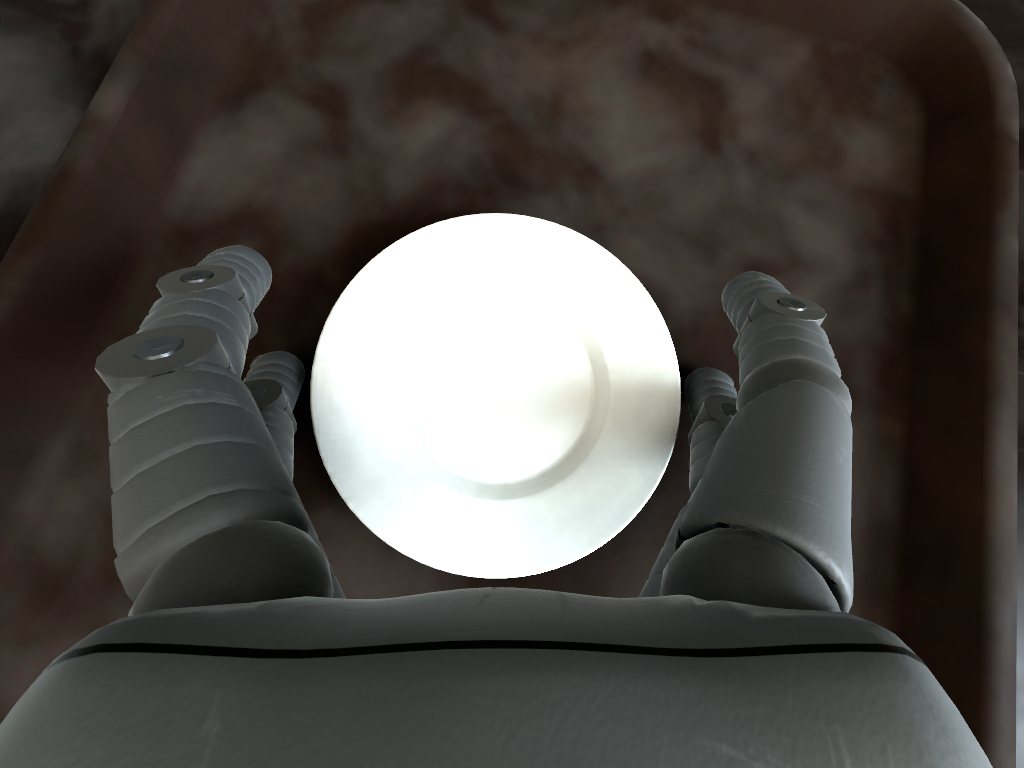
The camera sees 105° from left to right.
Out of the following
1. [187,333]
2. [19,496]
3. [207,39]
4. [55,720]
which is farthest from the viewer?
[207,39]

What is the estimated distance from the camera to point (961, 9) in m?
0.173

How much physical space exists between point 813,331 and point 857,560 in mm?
112

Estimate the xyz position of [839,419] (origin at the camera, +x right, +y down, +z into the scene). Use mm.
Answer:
(54, 6, 65)

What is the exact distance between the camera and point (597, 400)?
0.145 meters

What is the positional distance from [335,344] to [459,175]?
0.090m

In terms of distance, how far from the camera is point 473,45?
178 mm

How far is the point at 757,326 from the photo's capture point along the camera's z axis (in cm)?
9.7

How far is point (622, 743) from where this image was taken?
1.01 inches

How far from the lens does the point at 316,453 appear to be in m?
0.142

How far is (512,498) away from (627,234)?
0.386 feet

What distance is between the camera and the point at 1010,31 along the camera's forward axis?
20.2 centimetres

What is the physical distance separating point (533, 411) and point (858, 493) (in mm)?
129

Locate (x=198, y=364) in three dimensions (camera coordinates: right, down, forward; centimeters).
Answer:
(-5.4, -0.3, 6.7)

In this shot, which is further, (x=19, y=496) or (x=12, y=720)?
(x=19, y=496)

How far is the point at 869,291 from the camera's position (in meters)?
0.166

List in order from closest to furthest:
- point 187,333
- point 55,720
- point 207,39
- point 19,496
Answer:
point 55,720 < point 187,333 < point 19,496 < point 207,39

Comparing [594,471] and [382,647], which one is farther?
[594,471]

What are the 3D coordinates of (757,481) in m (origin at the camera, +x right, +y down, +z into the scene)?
(0.033, 0.013, 0.053)

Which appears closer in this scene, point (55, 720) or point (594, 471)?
point (55, 720)

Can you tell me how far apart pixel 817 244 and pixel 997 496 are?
0.361 ft

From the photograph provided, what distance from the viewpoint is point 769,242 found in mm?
168

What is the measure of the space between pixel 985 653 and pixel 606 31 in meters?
0.279
